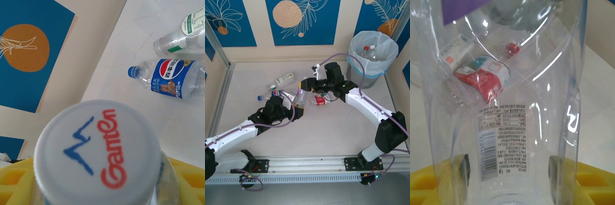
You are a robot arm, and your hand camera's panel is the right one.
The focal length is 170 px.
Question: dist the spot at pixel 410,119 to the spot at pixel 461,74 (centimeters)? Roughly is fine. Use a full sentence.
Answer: The straight-line distance between the spot at pixel 410,119 and the spot at pixel 461,74 is 11 cm.

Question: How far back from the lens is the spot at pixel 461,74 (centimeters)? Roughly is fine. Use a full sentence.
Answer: The camera is separated from the spot at pixel 461,74 by 27 cm.

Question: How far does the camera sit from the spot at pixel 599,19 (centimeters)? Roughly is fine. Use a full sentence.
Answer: The z-distance from the camera to the spot at pixel 599,19 is 58 cm.

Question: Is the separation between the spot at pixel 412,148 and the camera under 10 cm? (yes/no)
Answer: No

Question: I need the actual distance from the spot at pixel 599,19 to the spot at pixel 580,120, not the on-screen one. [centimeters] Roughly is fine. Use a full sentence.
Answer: The real-world distance between the spot at pixel 599,19 and the spot at pixel 580,120 is approximately 41 cm.

